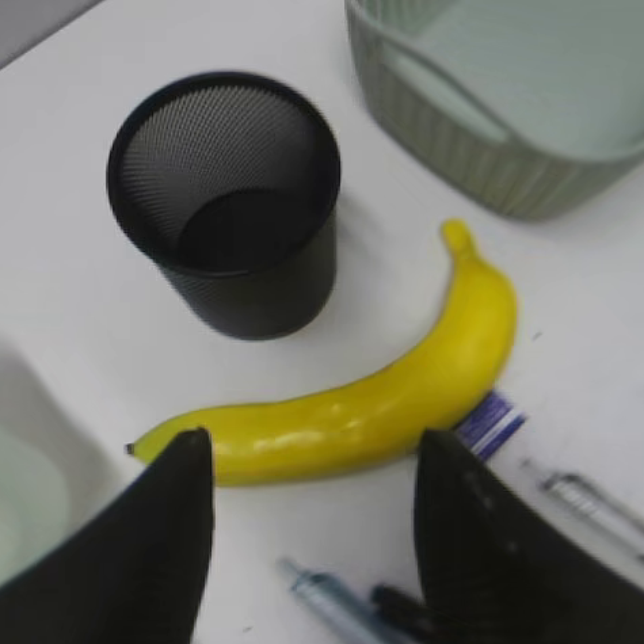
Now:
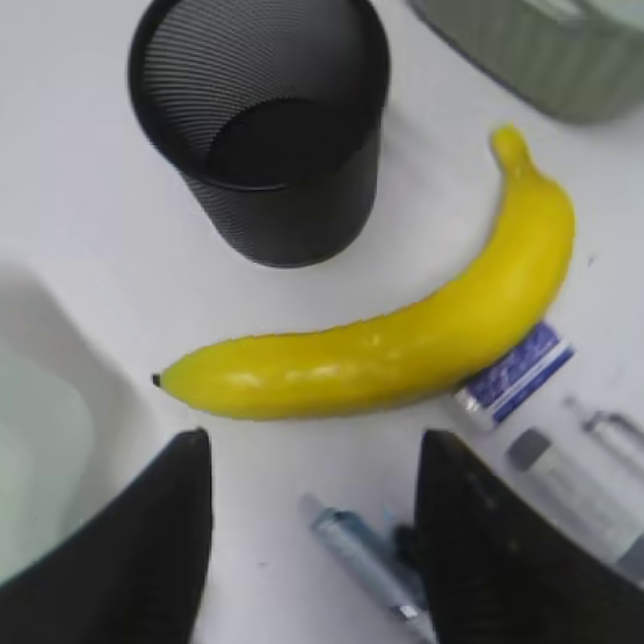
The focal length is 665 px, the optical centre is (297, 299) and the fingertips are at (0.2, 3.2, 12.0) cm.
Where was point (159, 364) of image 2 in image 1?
[132, 435]
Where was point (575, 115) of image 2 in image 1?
[517, 215]
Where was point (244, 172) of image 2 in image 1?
[216, 254]
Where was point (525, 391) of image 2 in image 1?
[483, 454]
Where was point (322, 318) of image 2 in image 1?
[285, 389]
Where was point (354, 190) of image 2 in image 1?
[315, 271]
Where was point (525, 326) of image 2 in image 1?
[478, 392]
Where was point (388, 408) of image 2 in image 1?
[353, 473]
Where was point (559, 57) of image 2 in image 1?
[495, 166]
